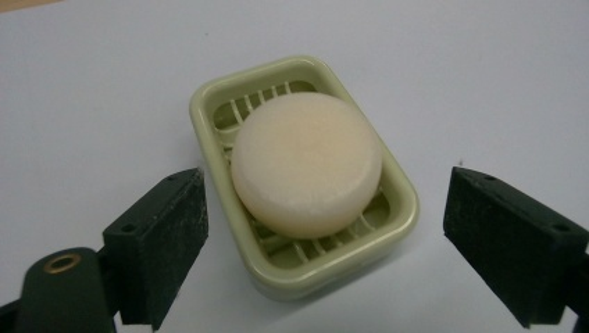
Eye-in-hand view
the spot at pixel (443, 310) vs the spot at pixel (275, 210) depth delta (metres) ... 0.027
camera range to the spot at pixel (136, 101) (metres) ... 0.204
the spot at pixel (413, 57) camera depth (metres) ... 0.228
camera range to the spot at pixel (391, 310) (metres) ... 0.144
the spot at pixel (406, 186) depth estimate (metres) ... 0.140
depth at the spot at pixel (425, 149) (metres) ... 0.189
